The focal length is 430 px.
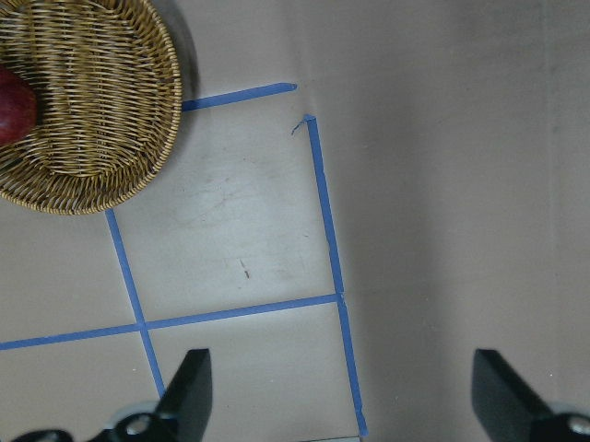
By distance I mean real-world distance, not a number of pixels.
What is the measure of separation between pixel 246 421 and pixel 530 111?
1.557 ft

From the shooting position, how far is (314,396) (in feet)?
1.691

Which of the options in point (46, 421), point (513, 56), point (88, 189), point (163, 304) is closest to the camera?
point (513, 56)

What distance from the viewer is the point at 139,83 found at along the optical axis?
42.8 cm

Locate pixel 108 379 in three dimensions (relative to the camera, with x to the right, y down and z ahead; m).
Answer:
(-0.230, 0.192, 0.520)

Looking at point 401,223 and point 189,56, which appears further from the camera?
point 401,223

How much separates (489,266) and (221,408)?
357 mm

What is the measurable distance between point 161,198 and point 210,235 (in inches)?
2.58

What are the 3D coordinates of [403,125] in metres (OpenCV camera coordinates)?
(0.108, -0.099, 0.436)

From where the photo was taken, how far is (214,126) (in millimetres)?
443

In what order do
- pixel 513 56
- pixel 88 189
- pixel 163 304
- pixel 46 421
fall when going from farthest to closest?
pixel 46 421 > pixel 163 304 > pixel 88 189 > pixel 513 56

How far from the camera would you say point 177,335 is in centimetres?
50.2

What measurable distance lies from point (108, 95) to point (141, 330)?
26.5cm

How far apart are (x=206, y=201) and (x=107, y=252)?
0.427 ft

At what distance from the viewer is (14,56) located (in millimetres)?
426

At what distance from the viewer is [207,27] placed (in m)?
0.421

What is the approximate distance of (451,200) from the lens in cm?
45.3

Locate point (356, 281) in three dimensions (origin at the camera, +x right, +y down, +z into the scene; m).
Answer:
(0.066, 0.066, 0.478)

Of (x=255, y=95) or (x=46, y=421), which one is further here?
(x=46, y=421)

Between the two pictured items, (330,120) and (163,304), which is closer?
(330,120)

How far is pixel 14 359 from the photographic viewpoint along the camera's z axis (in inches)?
20.35

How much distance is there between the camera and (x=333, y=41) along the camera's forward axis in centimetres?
41.9

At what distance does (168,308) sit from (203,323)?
0.044m
